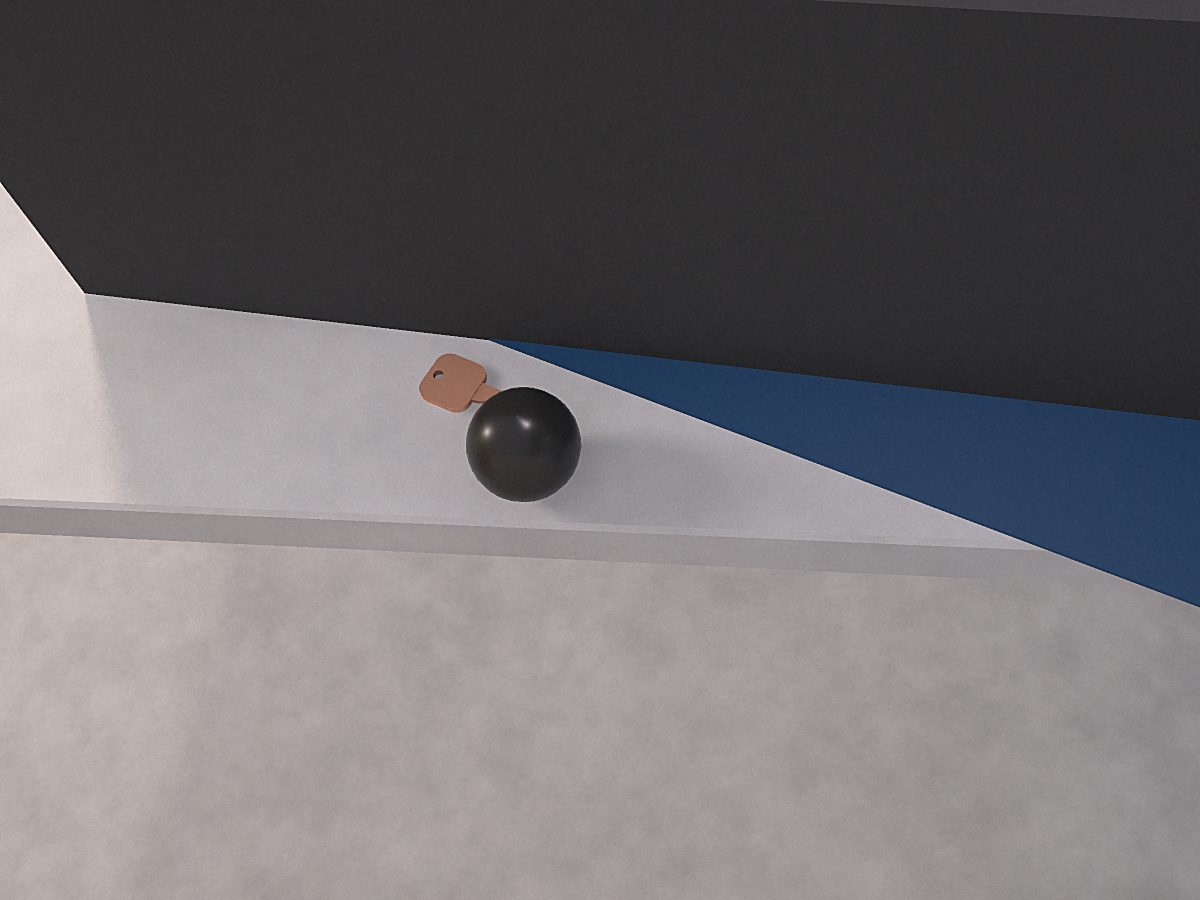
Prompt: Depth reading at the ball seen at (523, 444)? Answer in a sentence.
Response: Looking through the camera, the ball seen at (523, 444) is about 41.5 cm away.

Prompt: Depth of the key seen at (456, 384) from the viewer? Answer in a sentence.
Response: The key seen at (456, 384) lies at roughly 47.1 cm from the camera.

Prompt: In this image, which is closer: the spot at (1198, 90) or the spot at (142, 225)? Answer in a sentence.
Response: Of the two, the spot at (1198, 90) and the spot at (142, 225), the one nearest the camera is the spot at (1198, 90).

